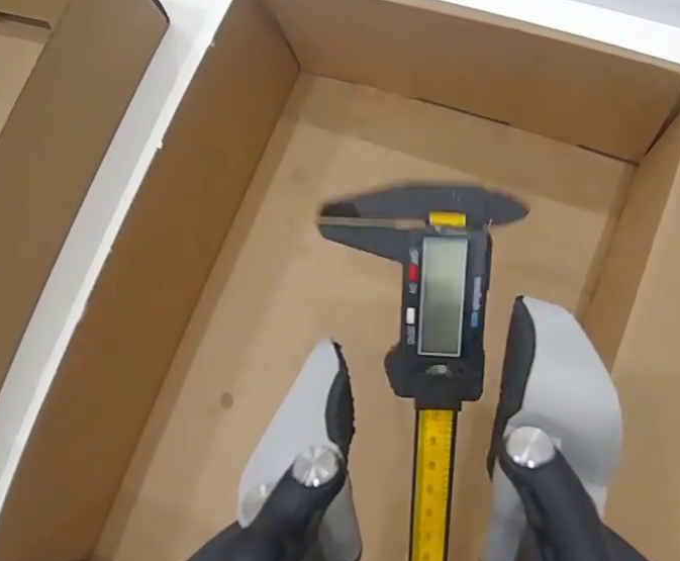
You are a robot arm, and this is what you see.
Please report the distance between the lens and the point at [228, 40].
Answer: I'd estimate 25.7 cm.
camera to the point at [606, 203] distance pls
Answer: 24.0 cm from the camera.
Between the point at [334, 515] and the point at [228, 40], how far is it?
Answer: That's roughly 23.8 cm.
Judging by depth only, is the point at [202, 448] nearer to the viewer than the point at [334, 515]? Answer yes or no.
Answer: no
From the camera's point of view, is the point at [20, 78] or the point at [61, 301] farther away?
Answer: It's the point at [20, 78].
Tell me the distance between the camera and the point at [638, 444].
Answer: 15.2 cm.
The point at [61, 301] and the point at [20, 78]: distance?
Answer: They're about 16.3 cm apart.
